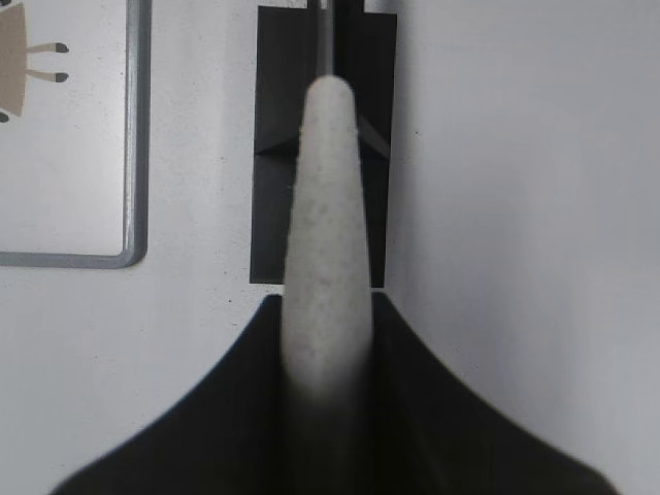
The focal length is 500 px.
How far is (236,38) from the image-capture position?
11.38 inches

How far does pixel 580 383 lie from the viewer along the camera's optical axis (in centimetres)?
31.2

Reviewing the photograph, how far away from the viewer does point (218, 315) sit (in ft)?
0.981

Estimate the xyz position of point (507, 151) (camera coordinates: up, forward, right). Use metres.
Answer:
(0.046, 0.300, 0.104)

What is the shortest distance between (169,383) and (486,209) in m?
0.214

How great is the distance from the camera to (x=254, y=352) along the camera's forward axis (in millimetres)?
95

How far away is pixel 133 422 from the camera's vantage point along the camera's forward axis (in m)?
0.301

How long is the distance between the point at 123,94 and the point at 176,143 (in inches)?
1.50

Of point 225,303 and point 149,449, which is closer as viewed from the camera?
point 149,449

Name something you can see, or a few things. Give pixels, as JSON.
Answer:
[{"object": "knife", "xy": [326, 207]}]

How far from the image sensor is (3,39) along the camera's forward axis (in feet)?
0.911

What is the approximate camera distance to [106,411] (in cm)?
30.0

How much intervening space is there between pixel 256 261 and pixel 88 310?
0.101 metres

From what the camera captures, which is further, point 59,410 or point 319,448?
point 59,410

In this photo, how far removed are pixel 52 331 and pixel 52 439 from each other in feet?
0.212

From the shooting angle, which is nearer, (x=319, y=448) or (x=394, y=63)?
(x=319, y=448)

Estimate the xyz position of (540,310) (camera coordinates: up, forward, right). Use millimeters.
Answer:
(-50, 308, 126)

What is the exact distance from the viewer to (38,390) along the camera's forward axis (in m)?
0.297
